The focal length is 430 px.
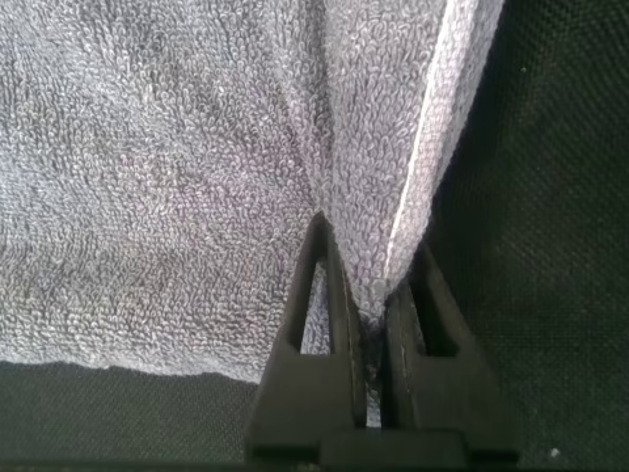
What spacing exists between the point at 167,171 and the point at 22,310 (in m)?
0.069

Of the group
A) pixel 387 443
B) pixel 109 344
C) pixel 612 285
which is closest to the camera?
pixel 387 443

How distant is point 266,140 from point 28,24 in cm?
7.9

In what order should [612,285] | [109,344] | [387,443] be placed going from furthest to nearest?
1. [109,344]
2. [612,285]
3. [387,443]

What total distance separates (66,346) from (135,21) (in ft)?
0.343

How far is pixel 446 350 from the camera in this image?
8.6 centimetres

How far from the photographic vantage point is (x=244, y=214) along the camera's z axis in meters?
0.126

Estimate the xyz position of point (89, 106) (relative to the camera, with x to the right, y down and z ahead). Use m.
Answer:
(-0.066, -0.038, 0.127)

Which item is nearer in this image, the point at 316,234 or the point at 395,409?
the point at 395,409

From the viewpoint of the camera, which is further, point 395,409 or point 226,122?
point 226,122

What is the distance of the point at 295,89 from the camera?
0.112 m

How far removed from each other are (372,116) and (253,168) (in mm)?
40

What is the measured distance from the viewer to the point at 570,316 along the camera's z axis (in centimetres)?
11.7

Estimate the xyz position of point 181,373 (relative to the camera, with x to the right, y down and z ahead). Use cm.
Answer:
(-4.5, 4.7, 14.5)

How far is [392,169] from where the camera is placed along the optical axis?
9.5 cm

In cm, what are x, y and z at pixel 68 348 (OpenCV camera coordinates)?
(-8.2, 3.8, 14.3)

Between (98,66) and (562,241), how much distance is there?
5.46 inches

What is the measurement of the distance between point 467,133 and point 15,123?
0.437 feet

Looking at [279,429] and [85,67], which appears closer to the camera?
[279,429]

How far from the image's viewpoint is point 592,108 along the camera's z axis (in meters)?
0.104

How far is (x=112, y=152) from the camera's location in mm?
128

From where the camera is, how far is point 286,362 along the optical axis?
0.081 meters

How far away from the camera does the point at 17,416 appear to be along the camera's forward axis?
0.562ft
